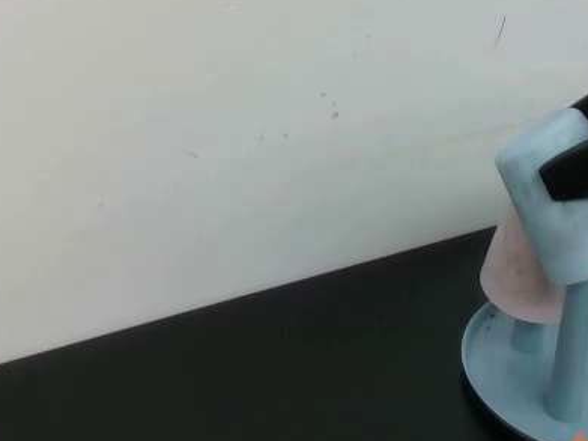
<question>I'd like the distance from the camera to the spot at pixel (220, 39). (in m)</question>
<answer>Around 0.640 m.</answer>
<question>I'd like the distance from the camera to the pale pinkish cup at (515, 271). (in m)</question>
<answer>Around 0.610 m.</answer>
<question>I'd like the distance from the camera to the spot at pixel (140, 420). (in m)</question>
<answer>Around 0.621 m.</answer>
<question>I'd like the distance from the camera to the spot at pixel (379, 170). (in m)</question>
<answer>Around 0.756 m.</answer>
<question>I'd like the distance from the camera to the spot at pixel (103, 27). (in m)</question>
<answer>Around 0.601 m.</answer>
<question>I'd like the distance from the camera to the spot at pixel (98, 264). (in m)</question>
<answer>Around 0.680 m.</answer>
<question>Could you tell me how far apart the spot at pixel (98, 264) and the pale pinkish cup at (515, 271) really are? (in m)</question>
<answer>Straight line: 0.298 m.</answer>
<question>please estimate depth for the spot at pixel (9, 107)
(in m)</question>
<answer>It's roughly 0.600 m from the lens.</answer>
